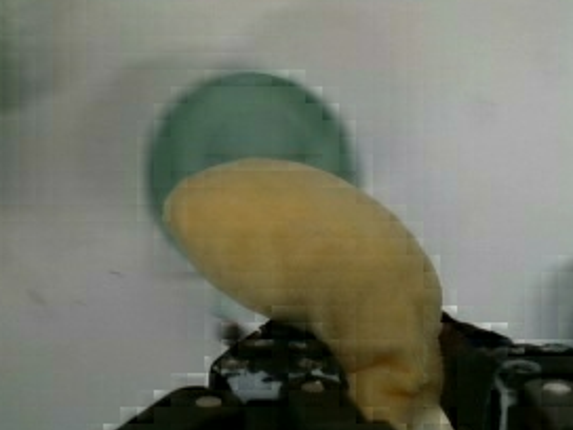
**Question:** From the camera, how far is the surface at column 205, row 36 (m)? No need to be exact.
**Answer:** 0.42

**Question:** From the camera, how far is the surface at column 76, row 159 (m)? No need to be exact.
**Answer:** 0.41

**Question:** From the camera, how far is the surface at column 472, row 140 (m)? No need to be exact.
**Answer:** 0.45

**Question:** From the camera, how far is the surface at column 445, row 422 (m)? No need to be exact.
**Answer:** 0.15

